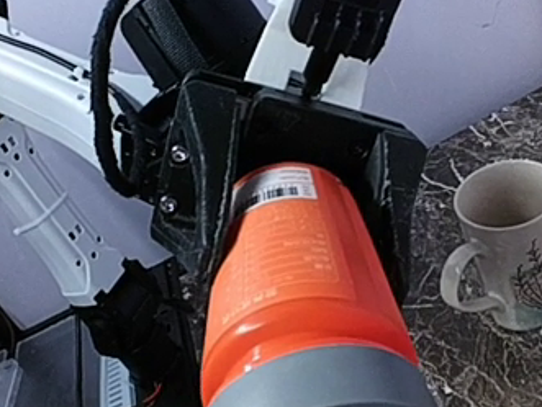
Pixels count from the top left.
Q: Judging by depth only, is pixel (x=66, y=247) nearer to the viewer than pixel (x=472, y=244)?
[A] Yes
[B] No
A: B
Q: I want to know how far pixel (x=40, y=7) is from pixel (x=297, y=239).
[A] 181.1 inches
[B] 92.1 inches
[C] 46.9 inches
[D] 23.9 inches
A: D
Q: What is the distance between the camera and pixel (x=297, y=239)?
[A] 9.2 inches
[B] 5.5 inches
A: B
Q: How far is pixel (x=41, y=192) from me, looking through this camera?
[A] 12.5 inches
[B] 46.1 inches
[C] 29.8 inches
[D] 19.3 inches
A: D
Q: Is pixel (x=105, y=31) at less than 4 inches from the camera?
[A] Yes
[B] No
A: B
